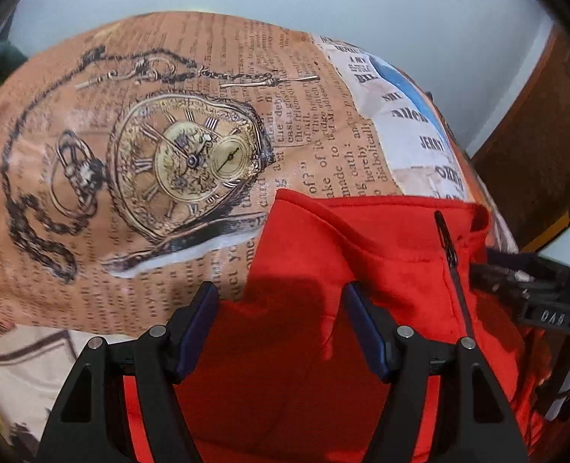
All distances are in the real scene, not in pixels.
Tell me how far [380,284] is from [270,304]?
5.4 cm

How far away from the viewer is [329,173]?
0.147 meters

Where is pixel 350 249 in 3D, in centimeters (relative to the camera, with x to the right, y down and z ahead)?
(3.2, 0.9, 10.9)

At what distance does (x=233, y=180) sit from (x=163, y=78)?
102mm

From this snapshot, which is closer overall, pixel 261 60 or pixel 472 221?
pixel 472 221

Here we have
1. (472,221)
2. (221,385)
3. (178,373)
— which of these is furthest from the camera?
(472,221)

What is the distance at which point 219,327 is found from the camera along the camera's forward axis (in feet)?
0.339

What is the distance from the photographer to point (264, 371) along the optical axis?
9.6cm

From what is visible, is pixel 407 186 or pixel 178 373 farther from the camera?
pixel 407 186

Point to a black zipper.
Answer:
(451, 255)

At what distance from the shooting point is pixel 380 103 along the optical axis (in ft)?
0.596

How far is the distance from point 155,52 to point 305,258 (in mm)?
204

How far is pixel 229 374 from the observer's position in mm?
94

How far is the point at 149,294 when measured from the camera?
0.411ft

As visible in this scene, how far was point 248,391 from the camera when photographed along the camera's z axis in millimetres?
91

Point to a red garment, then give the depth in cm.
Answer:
(319, 248), 11.1 cm

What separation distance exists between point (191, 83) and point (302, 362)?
0.662 ft

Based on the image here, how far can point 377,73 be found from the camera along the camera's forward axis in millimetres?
211

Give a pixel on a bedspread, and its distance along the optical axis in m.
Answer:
(93,210), 0.102 m

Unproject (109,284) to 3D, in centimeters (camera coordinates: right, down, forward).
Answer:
(-11.9, 3.7, 12.0)
